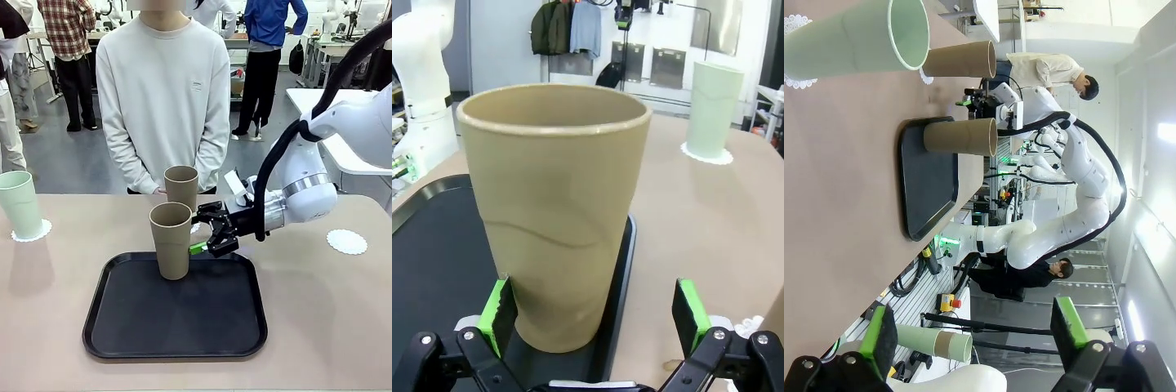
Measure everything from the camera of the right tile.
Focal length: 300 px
Going straight from the coaster at pixel (925,77) to the spot at pixel (1063,93) covers four hundred ninety-nine centimetres.
The camera sees the spot at pixel (1147,141) at a depth of three hundred thirty centimetres.
The distance from the camera to the spot at pixel (837,314) is thirty-nine centimetres.
The depth of the coaster at pixel (925,77) is sixty-four centimetres.
The vector from the spot at pixel (1149,284) to the spot at pixel (1017,19) has a length of three hundred seventy-eight centimetres.
In camera coordinates, the spot at pixel (870,342) has a depth of ten centimetres.
Looking through the camera, the spot at pixel (852,321) is about forty-two centimetres away.
